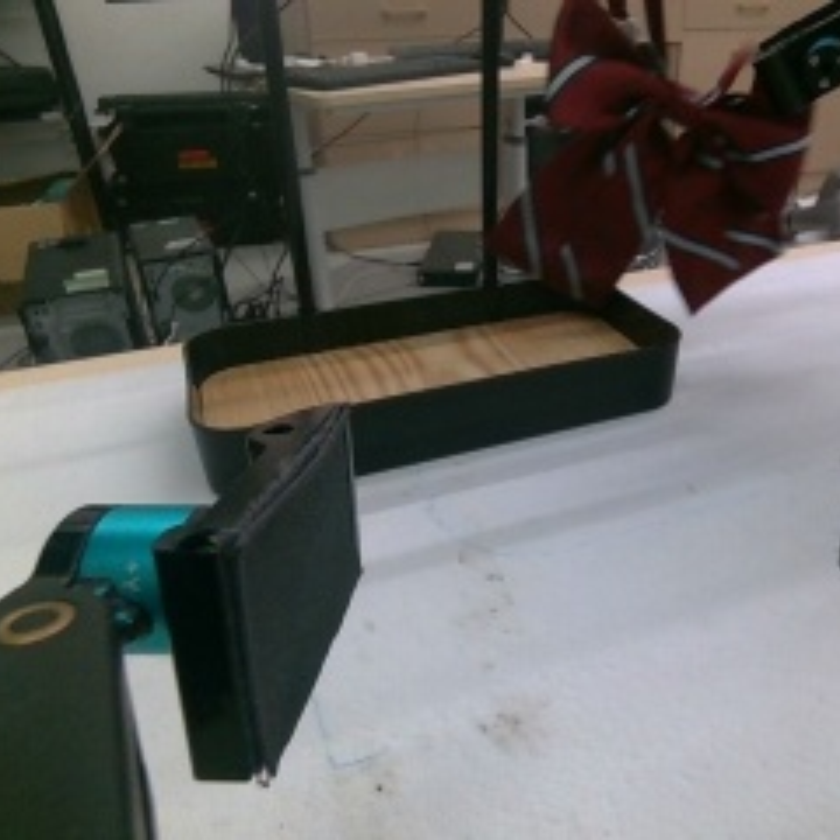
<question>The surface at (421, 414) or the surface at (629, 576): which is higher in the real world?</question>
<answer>the surface at (421, 414)</answer>
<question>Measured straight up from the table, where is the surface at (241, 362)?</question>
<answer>1.6 cm</answer>
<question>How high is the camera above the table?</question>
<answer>16.7 cm</answer>
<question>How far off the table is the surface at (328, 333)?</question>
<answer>2.0 cm</answer>
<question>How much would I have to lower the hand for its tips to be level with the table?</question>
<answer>10.4 cm</answer>
